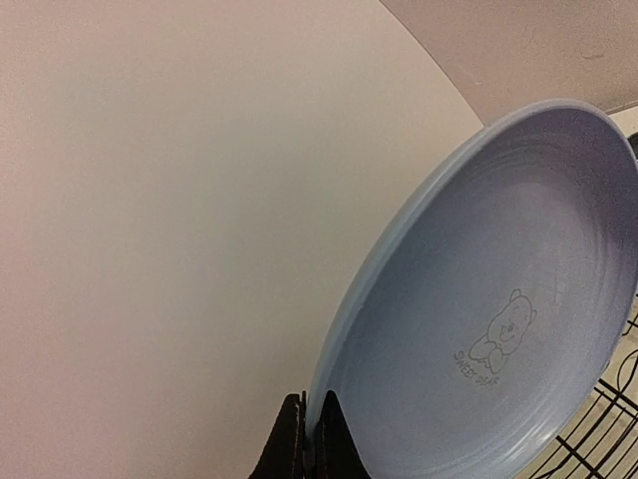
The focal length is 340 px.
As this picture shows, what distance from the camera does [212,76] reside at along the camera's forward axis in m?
0.340

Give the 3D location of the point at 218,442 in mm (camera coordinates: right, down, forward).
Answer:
(-86, 197, 271)

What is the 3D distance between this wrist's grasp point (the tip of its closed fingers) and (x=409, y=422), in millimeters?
53

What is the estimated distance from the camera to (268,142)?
1.193 ft

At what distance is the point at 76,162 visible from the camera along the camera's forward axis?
0.250m

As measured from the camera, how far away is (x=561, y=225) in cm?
12.2

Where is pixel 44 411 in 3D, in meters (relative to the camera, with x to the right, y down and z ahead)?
(-0.221, 0.148, 0.195)

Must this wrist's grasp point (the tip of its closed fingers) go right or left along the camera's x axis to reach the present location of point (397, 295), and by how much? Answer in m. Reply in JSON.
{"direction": "right", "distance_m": 0.028}

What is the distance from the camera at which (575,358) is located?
14.9cm

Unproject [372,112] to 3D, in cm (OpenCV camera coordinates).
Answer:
(9.1, -17.6, 46.8)

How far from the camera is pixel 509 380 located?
0.139 meters

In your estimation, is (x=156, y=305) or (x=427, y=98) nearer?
(x=156, y=305)

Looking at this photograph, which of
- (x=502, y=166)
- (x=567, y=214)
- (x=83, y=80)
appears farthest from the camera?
(x=83, y=80)

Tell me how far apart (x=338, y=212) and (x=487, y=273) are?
0.937 ft

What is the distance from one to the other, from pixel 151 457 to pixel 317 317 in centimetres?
22.2

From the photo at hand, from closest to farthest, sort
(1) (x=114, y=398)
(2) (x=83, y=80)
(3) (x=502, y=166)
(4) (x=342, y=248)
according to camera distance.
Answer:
1. (3) (x=502, y=166)
2. (1) (x=114, y=398)
3. (2) (x=83, y=80)
4. (4) (x=342, y=248)

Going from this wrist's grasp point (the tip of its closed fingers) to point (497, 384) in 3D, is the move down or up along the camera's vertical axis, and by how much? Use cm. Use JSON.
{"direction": "down", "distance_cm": 2.1}

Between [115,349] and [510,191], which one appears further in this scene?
[115,349]

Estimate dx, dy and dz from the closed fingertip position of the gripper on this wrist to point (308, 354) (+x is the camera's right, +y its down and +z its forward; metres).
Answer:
(-0.001, 0.075, 0.249)

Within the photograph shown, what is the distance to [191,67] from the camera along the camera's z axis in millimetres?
328

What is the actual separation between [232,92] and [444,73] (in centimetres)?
49.6

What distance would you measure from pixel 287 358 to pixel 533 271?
0.852 feet

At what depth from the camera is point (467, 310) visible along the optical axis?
0.118 metres

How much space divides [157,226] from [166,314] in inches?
3.13

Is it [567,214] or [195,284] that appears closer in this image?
[567,214]

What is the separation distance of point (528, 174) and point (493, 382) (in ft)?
0.321

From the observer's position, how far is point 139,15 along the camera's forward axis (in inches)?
11.84
